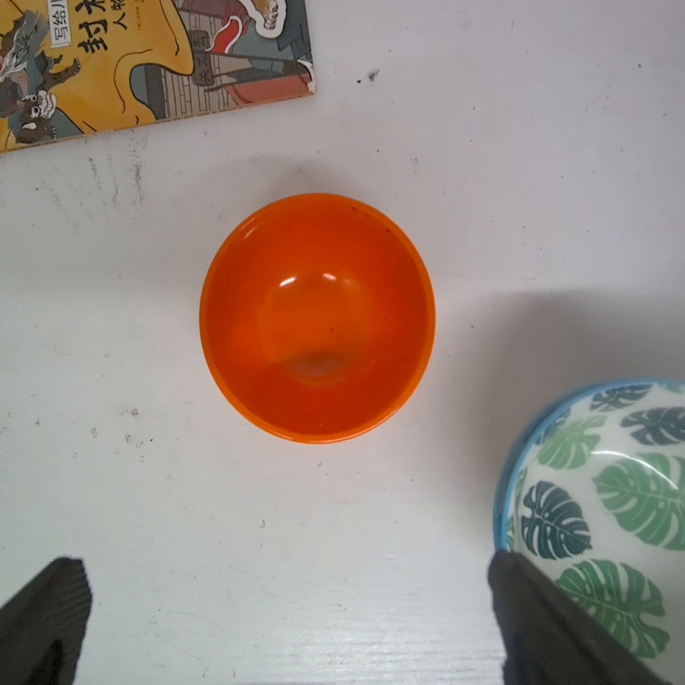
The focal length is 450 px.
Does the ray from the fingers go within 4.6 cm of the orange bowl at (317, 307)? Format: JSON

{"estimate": true}

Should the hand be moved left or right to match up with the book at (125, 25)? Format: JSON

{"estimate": "left"}

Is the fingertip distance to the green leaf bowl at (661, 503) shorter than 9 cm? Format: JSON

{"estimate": false}

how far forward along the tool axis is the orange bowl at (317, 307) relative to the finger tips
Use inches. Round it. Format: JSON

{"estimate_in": 7}

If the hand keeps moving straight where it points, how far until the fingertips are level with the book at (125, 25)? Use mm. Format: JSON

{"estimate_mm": 283}

